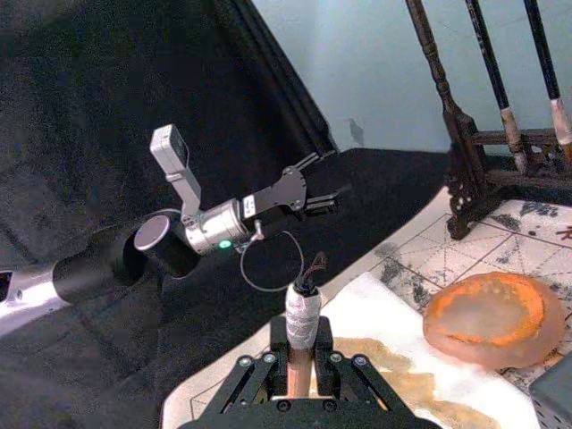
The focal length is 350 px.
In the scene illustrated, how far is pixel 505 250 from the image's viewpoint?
0.358 metres

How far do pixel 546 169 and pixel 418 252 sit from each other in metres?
0.161

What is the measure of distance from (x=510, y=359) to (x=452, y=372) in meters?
0.044

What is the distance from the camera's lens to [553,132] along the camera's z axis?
0.951 feet

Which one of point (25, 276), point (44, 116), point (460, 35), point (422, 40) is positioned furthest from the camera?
point (44, 116)

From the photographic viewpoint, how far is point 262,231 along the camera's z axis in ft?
1.535

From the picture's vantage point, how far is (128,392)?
947mm

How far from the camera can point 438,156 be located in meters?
0.621

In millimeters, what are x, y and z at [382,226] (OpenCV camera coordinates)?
(148, 18, 532)

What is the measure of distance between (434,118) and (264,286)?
403mm

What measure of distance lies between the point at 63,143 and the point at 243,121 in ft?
1.514

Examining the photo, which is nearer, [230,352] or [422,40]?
[422,40]

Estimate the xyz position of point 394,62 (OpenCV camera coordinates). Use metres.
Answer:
(0.191, -0.264, 0.604)

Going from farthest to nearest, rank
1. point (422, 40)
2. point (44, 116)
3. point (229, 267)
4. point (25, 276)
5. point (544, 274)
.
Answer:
point (44, 116) > point (229, 267) > point (25, 276) > point (422, 40) > point (544, 274)

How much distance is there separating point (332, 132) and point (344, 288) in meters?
0.672

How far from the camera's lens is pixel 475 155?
0.375 meters

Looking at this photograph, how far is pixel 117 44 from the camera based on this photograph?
2.861ft

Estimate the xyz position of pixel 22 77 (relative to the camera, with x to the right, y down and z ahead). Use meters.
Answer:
(-0.615, -0.324, 0.822)

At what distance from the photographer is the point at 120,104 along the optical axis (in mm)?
894

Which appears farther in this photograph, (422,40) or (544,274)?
(422,40)

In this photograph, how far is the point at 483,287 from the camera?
0.314 meters

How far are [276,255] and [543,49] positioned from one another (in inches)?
19.23

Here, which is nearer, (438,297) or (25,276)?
(438,297)
